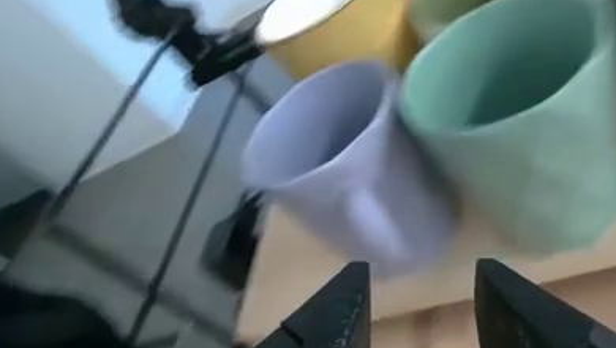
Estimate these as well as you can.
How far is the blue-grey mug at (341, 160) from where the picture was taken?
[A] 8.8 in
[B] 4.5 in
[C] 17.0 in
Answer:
A
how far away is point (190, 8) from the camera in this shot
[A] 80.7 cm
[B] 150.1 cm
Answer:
A
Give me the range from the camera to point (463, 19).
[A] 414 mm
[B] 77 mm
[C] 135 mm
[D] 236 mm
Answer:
D
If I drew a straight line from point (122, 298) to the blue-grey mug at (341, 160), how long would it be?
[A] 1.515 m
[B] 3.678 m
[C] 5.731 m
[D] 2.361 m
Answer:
D
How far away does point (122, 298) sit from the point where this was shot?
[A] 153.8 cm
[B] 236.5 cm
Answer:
B
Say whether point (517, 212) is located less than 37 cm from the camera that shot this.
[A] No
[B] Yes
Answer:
B
